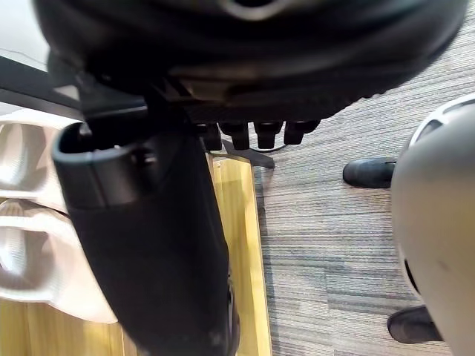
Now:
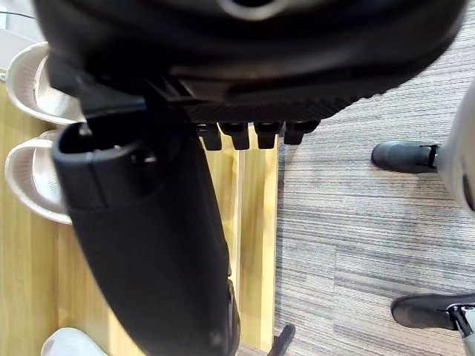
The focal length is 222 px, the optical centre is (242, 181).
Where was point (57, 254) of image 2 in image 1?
[30, 324]
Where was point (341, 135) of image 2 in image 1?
[311, 158]
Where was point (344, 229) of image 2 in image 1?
[329, 249]
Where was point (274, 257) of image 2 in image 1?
[264, 287]
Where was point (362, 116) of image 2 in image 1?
[328, 138]
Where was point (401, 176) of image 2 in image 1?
[374, 192]
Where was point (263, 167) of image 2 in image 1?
[241, 197]
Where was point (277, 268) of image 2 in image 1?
[270, 297]
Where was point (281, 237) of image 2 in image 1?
[269, 265]
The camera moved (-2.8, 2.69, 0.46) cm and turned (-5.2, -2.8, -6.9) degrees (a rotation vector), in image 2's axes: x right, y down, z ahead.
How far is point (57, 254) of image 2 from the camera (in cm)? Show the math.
In image 1: (30, 324)
Lens distortion: too large to triangulate
Estimated depth ≈ 31.9 cm
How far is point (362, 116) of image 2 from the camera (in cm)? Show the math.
In image 1: (328, 138)
Lens distortion: small
Without the rotation = (328, 138) rotated by (5.2, 2.8, 6.9) degrees = (349, 127)
Parallax in x = 349 - 362 = -13 px
Pixels from centre = 349 - 242 = 107 px
Depth = (focal length × move right - pixels from centre × move ahead) / parallax = (222 × (-2.8) - 107 × 0.46) / (-13) = (-621.6 - 49.22) / (-13) = -670.82 / (-13) = 51.6 cm
